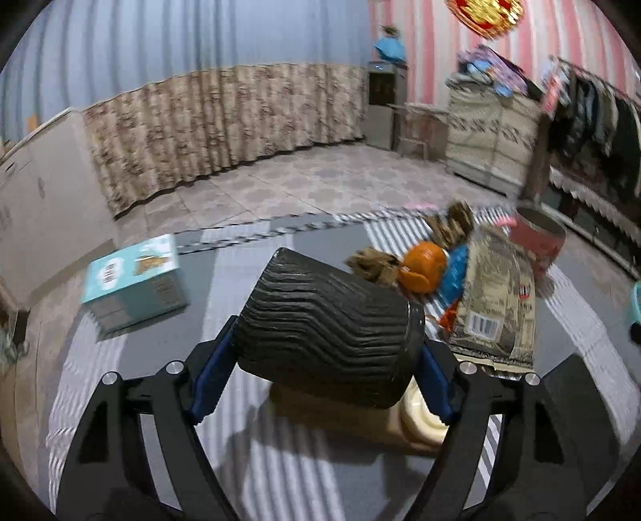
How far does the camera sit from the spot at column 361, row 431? It's 0.12 m away.
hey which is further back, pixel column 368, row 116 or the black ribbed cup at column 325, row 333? My answer is pixel column 368, row 116.
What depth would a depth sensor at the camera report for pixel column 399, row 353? Approximately 0.09 m.
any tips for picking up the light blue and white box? grip it gently by opposite sides so the cardboard doesn't get crushed.
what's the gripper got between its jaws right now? a black cup with wavy ridges
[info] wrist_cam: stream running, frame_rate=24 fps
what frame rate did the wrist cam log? it logged a frame rate of 24 fps.
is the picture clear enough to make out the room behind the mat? yes, it's bright enough to see the room, though the wide lens bends things and the background is a bit soft.
